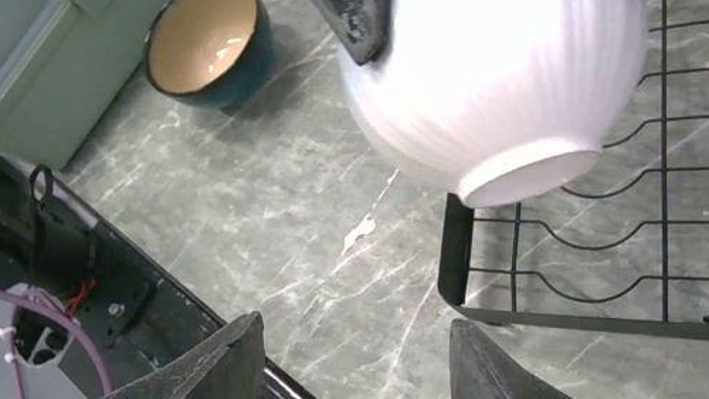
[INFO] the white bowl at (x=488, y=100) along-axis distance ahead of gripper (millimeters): 79
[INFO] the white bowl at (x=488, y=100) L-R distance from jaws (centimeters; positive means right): +4.1
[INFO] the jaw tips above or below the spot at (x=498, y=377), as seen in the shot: above
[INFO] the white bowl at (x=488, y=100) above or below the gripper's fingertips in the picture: above
